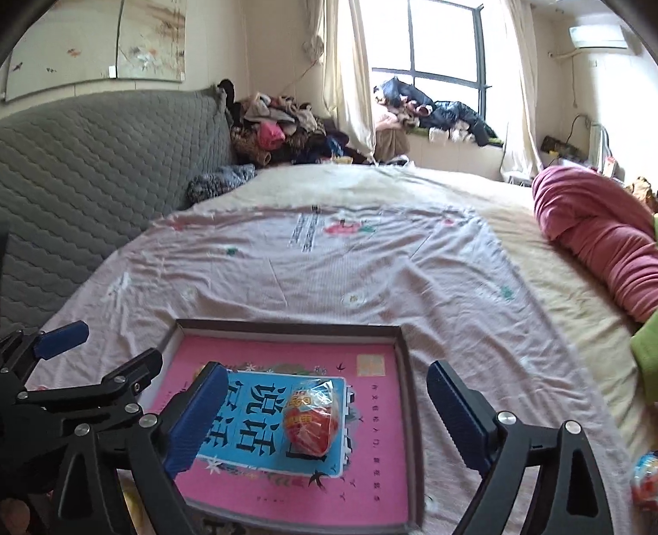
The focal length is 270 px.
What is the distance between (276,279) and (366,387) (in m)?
0.23

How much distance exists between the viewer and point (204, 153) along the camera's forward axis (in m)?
1.13

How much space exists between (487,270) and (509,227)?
347 mm

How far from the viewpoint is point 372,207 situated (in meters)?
0.73

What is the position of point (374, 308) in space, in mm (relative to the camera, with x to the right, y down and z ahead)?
(64, 56, 364)

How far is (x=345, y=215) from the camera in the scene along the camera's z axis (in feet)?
2.22

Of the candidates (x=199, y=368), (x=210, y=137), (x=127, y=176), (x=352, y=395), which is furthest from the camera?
(x=210, y=137)

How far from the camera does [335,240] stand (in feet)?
1.82

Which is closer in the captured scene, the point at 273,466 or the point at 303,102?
the point at 273,466

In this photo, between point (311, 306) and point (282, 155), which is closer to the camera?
point (311, 306)

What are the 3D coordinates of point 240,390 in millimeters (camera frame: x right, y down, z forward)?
(-101, 137, 264)

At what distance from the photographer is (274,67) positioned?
6.345 ft

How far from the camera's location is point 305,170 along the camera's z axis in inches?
51.03

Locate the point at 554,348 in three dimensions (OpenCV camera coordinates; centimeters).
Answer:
(32.9, 10.9, 26.9)

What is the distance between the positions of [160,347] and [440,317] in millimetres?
378

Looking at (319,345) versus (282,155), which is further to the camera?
(282,155)

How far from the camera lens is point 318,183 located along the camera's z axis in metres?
1.07

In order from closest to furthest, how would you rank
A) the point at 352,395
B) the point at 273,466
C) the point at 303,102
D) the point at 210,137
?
the point at 273,466
the point at 352,395
the point at 210,137
the point at 303,102

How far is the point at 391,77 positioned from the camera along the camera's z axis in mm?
2465

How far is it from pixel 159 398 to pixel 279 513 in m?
0.20

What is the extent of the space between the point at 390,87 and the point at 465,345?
2.80 meters

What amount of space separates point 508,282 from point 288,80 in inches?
96.24

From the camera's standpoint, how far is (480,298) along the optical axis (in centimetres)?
37.6
